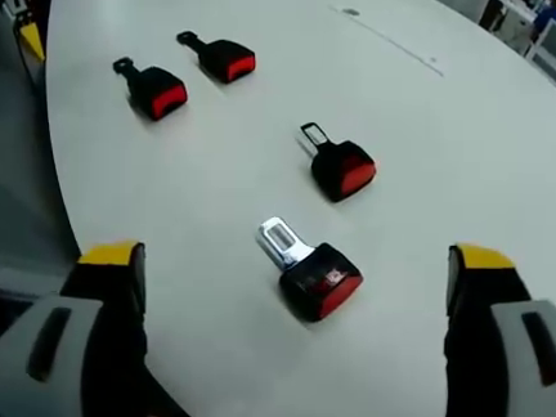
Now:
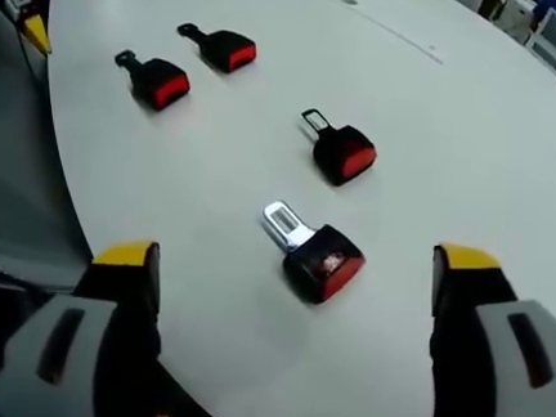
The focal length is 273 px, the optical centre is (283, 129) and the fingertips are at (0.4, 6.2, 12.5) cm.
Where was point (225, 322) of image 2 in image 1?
[218, 336]
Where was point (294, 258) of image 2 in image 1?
[290, 275]
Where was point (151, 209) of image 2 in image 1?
[145, 218]
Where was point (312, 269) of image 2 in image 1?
[309, 288]
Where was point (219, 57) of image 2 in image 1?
[218, 67]
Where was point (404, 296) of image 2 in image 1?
[404, 314]
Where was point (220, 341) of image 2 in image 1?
[212, 354]
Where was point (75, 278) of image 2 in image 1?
[63, 279]
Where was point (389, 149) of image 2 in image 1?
[389, 164]
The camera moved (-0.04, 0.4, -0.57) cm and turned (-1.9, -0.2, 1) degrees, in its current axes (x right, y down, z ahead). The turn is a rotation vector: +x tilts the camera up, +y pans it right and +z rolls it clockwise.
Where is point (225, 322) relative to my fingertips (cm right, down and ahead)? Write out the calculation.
Match in image 1: (218, 336)
Lens distortion: too large to triangulate
Depth ≈ 15.9 cm
Right of the camera ≈ -4.2 cm
Down from the camera ≈ 14.0 cm
Offset = (right, down, depth) − fingertips = (-4.2, 14.0, 15.9) − (0.4, 6.2, 12.5) = (-4.6, 7.8, 3.4) cm
Would the fingertips close on that exact spot? no
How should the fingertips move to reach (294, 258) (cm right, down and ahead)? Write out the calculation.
Match in image 1: (290, 275)
Lens distortion: too large to triangulate
Depth ≈ 17.9 cm
Right of the camera ≈ 0.7 cm
Down from the camera ≈ 9.2 cm
Offset = (right, down, depth) − fingertips = (0.7, 9.2, 17.9) − (0.4, 6.2, 12.5) = (0.3, 3.0, 5.4) cm
Would the fingertips close on that exact spot? no
